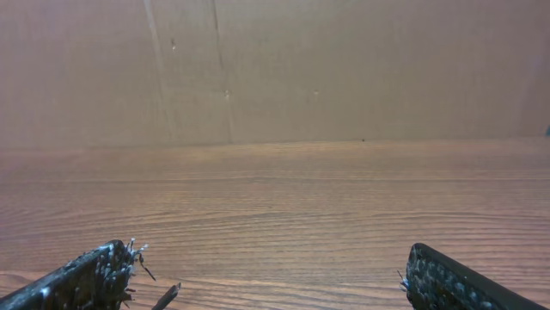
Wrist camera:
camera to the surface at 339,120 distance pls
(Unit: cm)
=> 60.6 centimetres.
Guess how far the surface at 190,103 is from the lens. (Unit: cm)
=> The surface at 190,103 sits about 62.8 centimetres away.
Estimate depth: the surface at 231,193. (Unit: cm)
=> 46.5 centimetres or so.
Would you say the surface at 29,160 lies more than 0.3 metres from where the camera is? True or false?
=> true
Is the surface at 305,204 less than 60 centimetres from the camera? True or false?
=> true
